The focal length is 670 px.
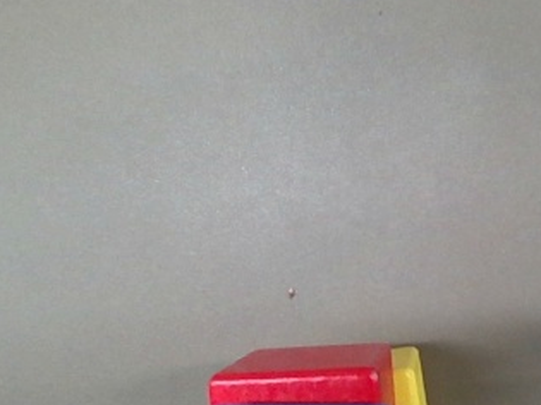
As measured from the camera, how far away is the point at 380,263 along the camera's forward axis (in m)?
0.27

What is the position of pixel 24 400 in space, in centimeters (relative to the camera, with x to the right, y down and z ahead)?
(-11.1, 9.0, 30.5)

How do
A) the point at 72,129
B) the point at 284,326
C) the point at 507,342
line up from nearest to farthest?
the point at 507,342 → the point at 284,326 → the point at 72,129

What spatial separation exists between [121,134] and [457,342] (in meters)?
0.17

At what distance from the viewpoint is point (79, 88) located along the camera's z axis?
30.6 centimetres

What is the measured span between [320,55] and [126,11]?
86 mm

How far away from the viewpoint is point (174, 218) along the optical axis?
293 millimetres

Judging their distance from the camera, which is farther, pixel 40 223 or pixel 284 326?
pixel 40 223

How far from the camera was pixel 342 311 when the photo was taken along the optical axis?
0.901 ft

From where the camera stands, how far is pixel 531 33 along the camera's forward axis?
263 mm

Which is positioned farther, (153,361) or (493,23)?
(153,361)

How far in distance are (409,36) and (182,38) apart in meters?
0.10

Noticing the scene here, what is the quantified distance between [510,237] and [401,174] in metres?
0.05

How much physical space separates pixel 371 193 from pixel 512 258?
63mm

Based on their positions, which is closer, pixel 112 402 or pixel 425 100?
pixel 425 100

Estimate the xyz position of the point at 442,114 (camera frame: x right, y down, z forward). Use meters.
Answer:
(0.070, -0.036, 0.270)

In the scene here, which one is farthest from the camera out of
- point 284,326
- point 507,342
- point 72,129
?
point 72,129

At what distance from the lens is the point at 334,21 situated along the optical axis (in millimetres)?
282

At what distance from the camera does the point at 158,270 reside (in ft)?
0.96

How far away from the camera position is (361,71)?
27.8 cm

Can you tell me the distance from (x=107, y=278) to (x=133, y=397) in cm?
5.4

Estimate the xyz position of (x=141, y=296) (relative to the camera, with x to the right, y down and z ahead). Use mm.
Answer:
(-56, 41, 295)

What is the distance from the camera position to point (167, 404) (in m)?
0.29
